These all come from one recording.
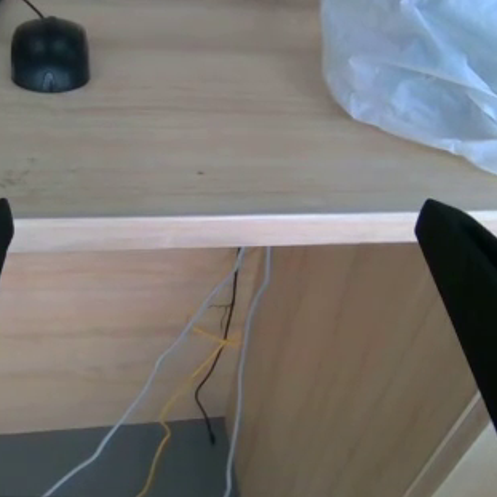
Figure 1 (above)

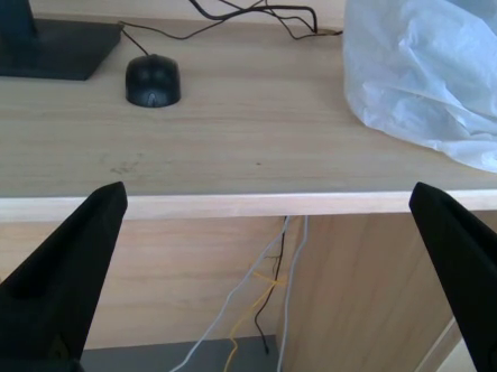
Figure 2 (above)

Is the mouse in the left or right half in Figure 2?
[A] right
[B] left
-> [B] left
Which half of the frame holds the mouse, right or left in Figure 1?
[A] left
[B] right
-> [A] left
